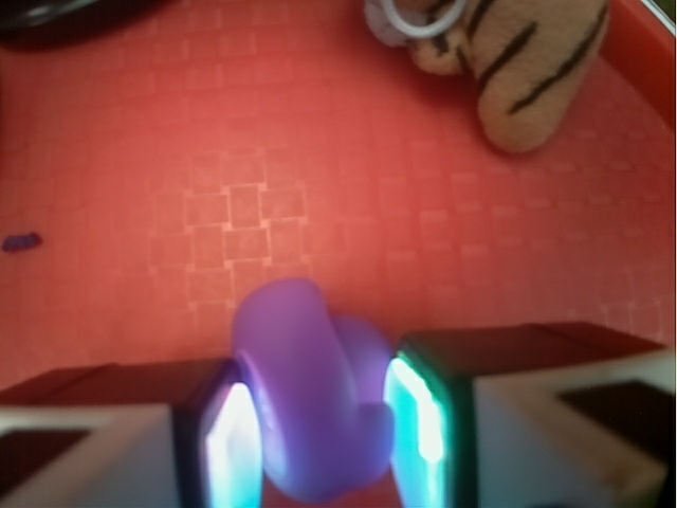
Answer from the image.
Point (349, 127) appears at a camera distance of 3.1 inches.
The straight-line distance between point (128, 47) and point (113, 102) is 0.6 inches.
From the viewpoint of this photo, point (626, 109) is 3.2 inches away.
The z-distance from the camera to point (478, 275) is 3.0 inches.
